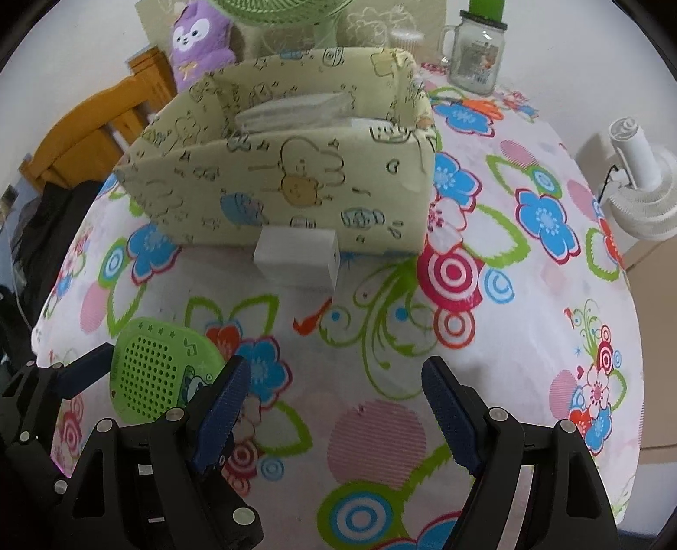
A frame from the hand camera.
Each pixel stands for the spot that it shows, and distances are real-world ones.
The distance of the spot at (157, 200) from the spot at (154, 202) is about 0.2 inches.
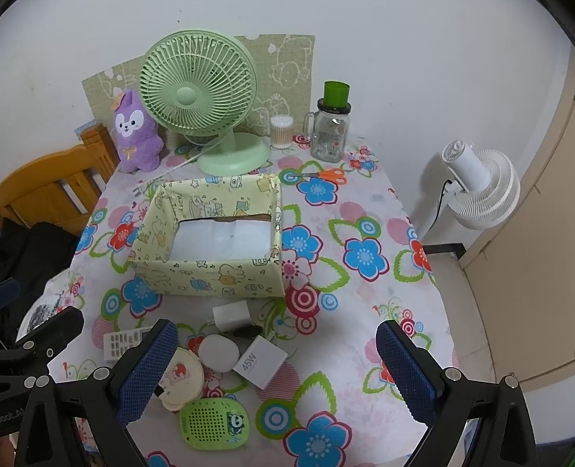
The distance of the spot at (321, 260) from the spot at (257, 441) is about 11.0 inches.
